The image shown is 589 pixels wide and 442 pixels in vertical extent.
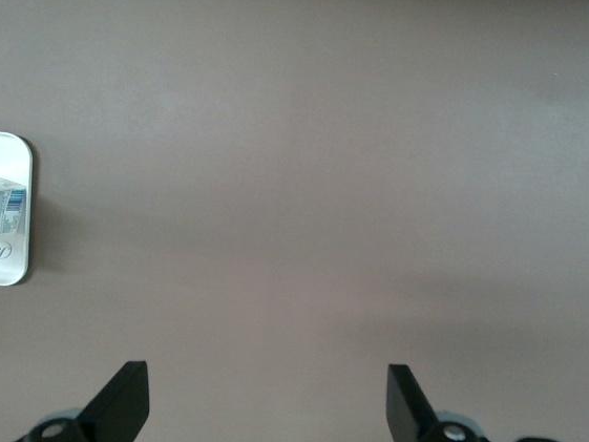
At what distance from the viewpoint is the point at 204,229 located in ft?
1.91

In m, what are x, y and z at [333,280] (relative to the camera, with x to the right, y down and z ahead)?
(0.056, 0.087, 0.587)

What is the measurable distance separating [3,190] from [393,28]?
564mm

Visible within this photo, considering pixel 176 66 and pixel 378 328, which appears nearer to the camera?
pixel 176 66

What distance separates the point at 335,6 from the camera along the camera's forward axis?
539mm

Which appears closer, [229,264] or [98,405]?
[98,405]

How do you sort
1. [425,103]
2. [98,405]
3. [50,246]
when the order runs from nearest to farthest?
[98,405]
[425,103]
[50,246]

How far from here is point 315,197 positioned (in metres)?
0.57

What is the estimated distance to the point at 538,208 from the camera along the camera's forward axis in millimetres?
565

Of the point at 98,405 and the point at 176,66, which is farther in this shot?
the point at 176,66

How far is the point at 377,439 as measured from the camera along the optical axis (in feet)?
2.02

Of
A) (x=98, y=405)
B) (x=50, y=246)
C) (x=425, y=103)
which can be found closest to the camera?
(x=98, y=405)

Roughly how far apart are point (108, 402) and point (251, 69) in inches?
19.87

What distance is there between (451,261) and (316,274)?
0.20 metres

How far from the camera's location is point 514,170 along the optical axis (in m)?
0.56

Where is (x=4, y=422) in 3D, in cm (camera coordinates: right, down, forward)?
(-45.3, 31.5, 63.0)

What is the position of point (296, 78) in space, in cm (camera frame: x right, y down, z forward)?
(0.3, -19.4, 55.3)

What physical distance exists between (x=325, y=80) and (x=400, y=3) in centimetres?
13.9

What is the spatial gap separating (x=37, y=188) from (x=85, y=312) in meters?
0.19

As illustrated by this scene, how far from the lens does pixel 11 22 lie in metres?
0.55

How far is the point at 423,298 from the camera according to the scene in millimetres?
586

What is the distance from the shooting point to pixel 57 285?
600mm

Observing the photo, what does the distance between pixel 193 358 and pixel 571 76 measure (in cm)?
66.6
